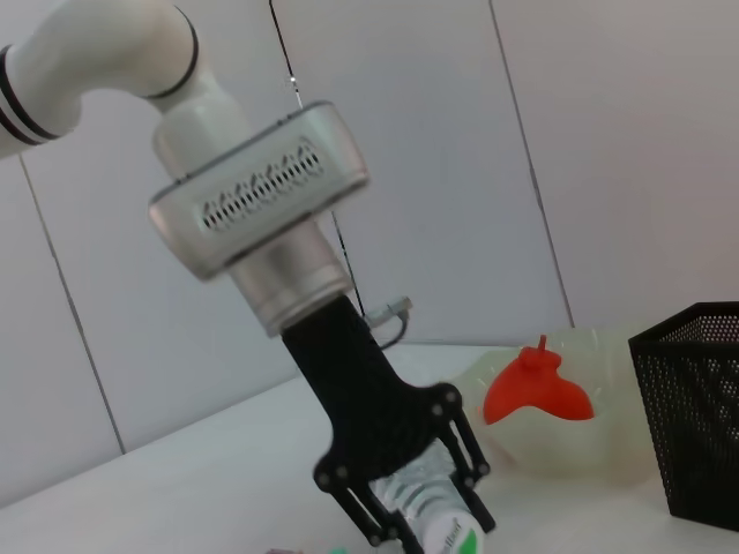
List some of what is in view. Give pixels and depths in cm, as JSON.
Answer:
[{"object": "fruit plate", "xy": [577, 444], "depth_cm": 47.5}, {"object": "orange", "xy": [537, 388], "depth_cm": 55.1}, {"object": "bottle", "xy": [440, 532], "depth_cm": 38.8}, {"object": "pen holder", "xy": [693, 416], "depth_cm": 37.9}]

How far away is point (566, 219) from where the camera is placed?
29.90 inches

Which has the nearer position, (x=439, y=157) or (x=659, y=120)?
(x=659, y=120)

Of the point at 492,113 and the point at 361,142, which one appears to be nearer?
the point at 492,113

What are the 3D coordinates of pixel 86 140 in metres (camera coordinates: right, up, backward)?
(-0.370, 0.176, -0.898)

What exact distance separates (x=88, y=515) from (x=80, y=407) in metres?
0.216

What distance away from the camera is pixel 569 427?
463 millimetres

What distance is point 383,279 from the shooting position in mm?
1046

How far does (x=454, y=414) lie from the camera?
38.7cm

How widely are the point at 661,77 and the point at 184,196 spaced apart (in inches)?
18.37

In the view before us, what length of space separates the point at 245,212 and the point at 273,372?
70.7 centimetres

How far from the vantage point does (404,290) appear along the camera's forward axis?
3.342 ft

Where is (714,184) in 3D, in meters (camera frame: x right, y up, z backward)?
(0.297, 0.084, -0.623)

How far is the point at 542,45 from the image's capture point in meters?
0.714

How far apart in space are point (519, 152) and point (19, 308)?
0.623 meters

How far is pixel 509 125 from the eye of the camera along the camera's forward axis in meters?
0.777

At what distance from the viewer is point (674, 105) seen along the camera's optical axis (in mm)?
627
